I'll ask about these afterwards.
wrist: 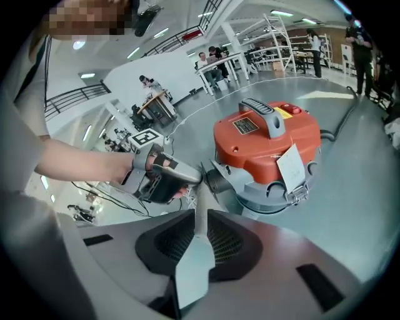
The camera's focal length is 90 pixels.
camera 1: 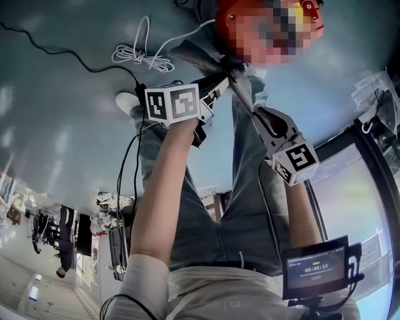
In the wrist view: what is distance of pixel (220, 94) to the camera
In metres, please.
Seen from the camera, pixel (220, 94) lies at a depth of 1.950 meters.
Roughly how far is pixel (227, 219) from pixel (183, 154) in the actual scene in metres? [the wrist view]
The distance from pixel (227, 219) to pixel (183, 154) is 1.053 meters.
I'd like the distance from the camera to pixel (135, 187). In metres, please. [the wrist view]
Relative to the camera, pixel (135, 187) sits at a depth of 0.144 meters.
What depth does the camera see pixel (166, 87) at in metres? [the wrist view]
The camera sees pixel (166, 87) at a depth of 3.522 meters.
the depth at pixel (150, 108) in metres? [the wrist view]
The camera is separated from pixel (150, 108) by 2.360 meters.
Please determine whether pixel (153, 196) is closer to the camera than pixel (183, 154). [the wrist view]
yes
